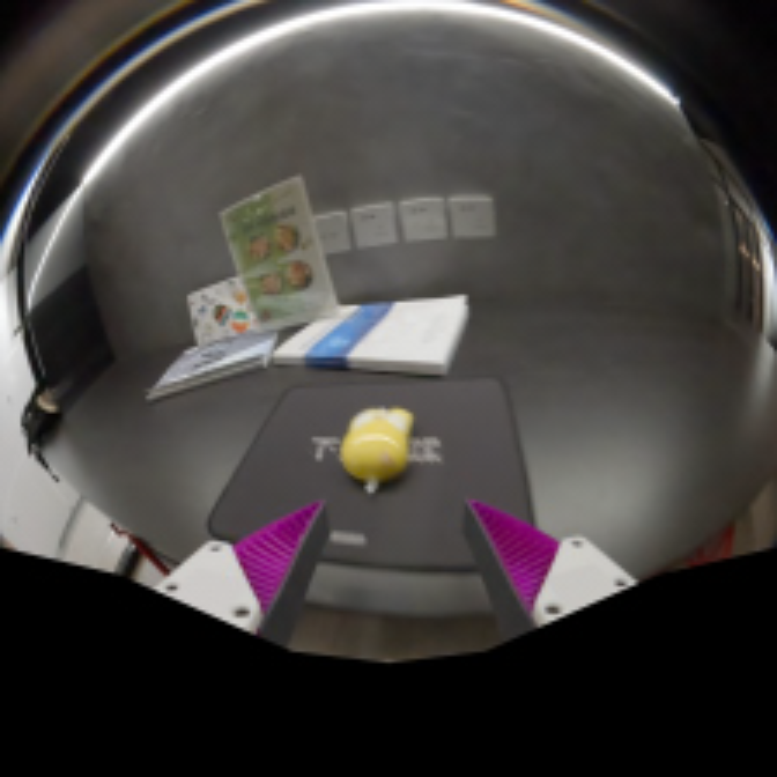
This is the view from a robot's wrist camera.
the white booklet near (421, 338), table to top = 37 millimetres.
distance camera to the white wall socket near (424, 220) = 555 millimetres.
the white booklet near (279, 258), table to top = 305 millimetres.
